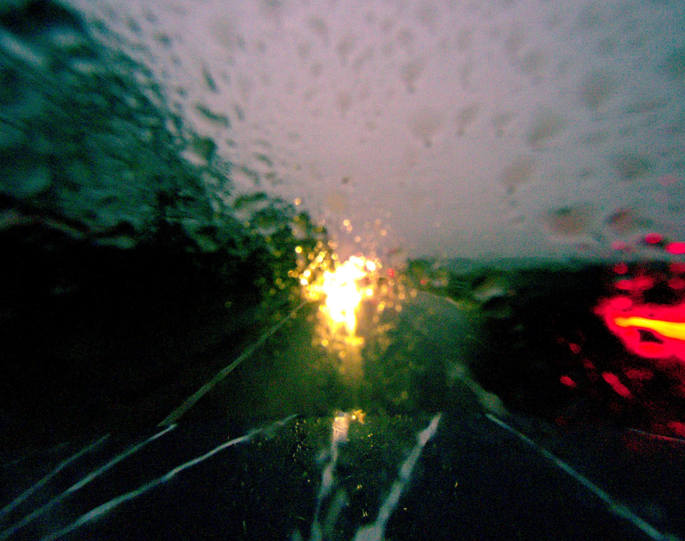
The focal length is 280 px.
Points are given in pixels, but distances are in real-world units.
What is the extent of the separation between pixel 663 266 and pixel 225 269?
2016 centimetres

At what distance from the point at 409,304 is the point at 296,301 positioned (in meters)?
6.43

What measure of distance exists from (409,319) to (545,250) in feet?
22.6

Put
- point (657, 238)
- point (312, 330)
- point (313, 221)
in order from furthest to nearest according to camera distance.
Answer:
1. point (313, 221)
2. point (312, 330)
3. point (657, 238)

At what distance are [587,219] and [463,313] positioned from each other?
8.77m

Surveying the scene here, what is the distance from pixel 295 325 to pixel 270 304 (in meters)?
7.44

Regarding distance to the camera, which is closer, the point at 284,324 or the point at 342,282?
the point at 284,324

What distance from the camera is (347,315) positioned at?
9.82 m

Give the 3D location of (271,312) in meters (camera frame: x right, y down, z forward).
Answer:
(-3.14, 1.82, 12.37)

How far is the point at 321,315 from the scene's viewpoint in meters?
10.2

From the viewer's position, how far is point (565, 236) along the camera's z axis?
2.28 metres

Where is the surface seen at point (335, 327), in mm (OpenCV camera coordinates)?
(-223, 1581, 7843)

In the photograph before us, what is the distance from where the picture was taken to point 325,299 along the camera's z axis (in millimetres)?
15223

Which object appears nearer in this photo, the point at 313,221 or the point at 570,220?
the point at 570,220

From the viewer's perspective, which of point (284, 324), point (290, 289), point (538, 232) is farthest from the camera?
point (290, 289)

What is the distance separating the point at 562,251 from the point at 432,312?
8230mm

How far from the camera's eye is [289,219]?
4862 centimetres

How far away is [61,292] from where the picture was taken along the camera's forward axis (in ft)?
27.3

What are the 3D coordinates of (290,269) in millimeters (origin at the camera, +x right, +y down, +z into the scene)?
(-7624, -157, 41476)

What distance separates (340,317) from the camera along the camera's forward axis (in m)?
9.41

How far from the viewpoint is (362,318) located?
9.18m

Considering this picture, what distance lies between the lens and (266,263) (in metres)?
27.7

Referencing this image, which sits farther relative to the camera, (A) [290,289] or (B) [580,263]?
(A) [290,289]
